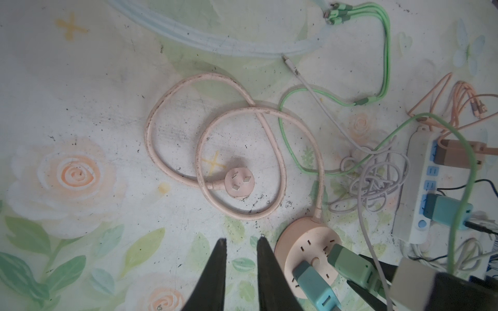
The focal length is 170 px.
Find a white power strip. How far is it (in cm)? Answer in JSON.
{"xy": [410, 227], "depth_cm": 30.9}
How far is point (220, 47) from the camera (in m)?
0.209
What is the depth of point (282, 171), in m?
0.240
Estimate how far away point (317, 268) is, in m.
0.247
